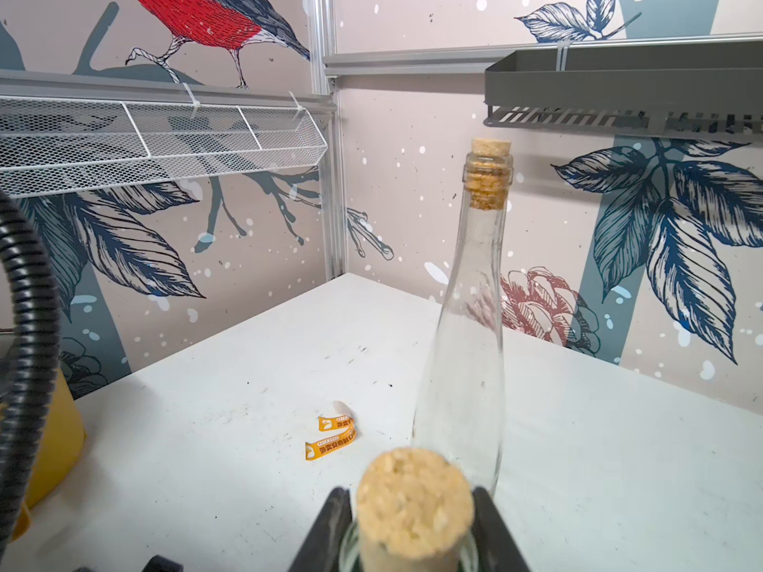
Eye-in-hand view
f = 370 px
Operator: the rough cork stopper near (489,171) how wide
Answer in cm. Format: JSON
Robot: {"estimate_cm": 2.6}
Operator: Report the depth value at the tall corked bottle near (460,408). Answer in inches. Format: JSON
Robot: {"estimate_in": 10.0}
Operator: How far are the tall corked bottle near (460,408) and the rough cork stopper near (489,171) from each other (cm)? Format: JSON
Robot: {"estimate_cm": 14.6}
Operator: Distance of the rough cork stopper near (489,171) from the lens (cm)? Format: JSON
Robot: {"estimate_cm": 20.6}
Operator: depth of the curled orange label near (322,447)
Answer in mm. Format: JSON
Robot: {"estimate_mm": 433}
